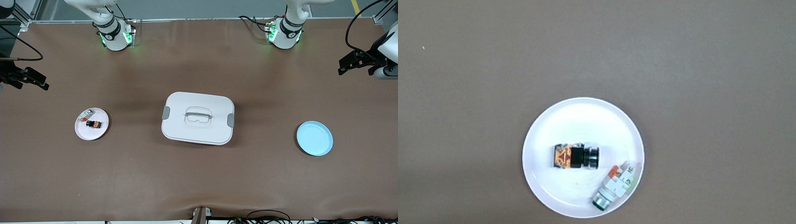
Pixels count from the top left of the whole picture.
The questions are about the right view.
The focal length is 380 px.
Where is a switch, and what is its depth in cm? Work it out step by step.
Pixel: (614, 185)
Edges: (599, 209), (632, 163)
Span in the image = √((632 − 599)² + (209 − 163)²) = 57 px
Real span ≈ 8.6 cm
Depth = focal length × real span / span in the image = 380 × 8.6 / 57 = 57.3 cm
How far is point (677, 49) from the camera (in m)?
0.572
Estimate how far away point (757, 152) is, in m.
0.584
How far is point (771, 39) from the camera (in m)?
0.568
